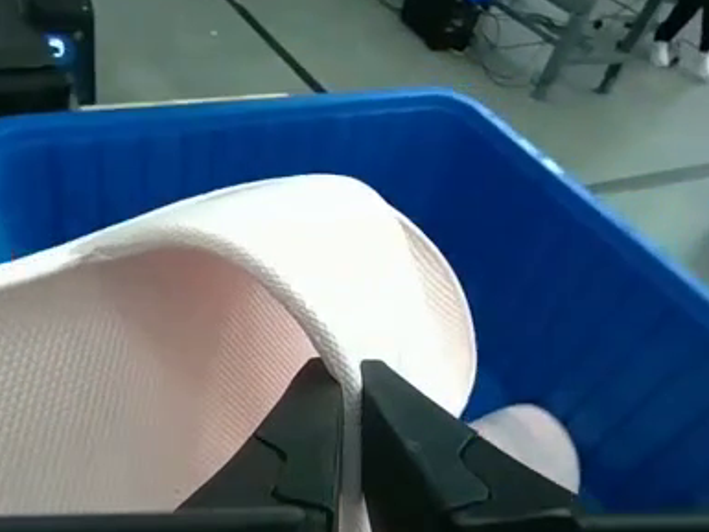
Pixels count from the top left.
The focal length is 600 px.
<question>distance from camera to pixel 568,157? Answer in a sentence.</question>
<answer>The image puts pixel 568,157 at a depth of 9.2 ft.</answer>
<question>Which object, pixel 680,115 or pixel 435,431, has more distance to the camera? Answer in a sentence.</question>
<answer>Of pixel 680,115 and pixel 435,431, the more distant from the viewpoint is pixel 680,115.</answer>
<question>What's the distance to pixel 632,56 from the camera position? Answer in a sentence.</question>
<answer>Measured from the camera, pixel 632,56 is 12.8 ft away.</answer>
